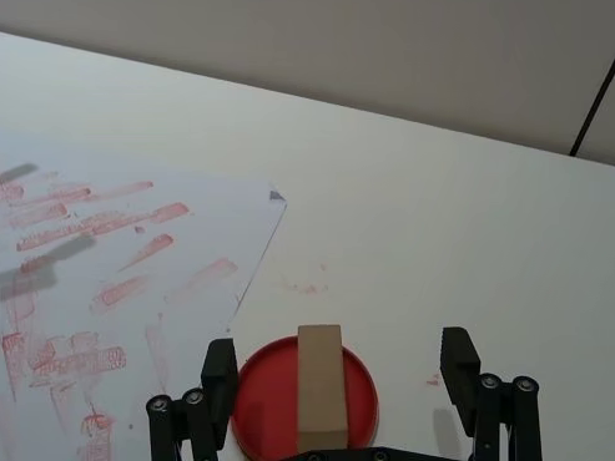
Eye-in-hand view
distance the point at (263, 323) and the point at (208, 199)
Answer in centimeters.
=> 10.0 cm
Which one's nearer, the point at (179, 345) or the point at (487, 59)?
=> The point at (179, 345)
Report the depth value at the point at (208, 199). Answer in centimeters.
=> 32.0 cm
Of the two, the point at (530, 409) and the point at (550, 315), which one is farther back?
=> The point at (550, 315)
depth of the point at (53, 394)
Answer in centimeters.
=> 23.4 cm
How distant is the point at (53, 394) from the point at (530, 409) (centimeters)?
=> 20.8 cm
Please tell me the depth of the point at (263, 323) as seen from the camera. Answer in centimeters.
=> 26.0 cm
